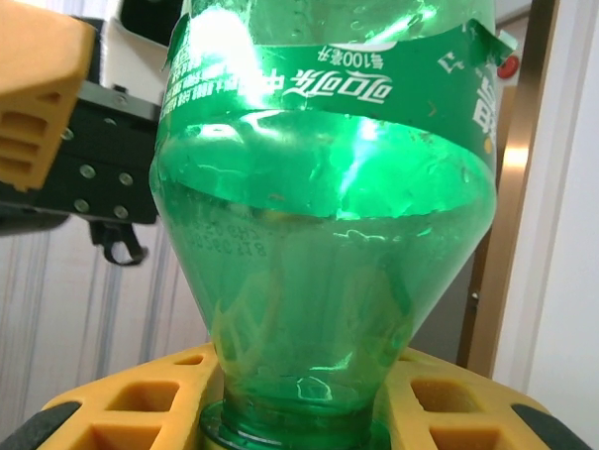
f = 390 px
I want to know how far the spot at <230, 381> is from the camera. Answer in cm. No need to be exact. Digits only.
6
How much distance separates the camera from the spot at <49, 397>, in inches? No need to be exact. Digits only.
26
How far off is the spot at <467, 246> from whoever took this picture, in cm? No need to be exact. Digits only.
6
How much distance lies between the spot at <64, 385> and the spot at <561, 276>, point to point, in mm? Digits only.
832
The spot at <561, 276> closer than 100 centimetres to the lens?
yes
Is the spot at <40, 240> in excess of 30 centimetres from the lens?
yes
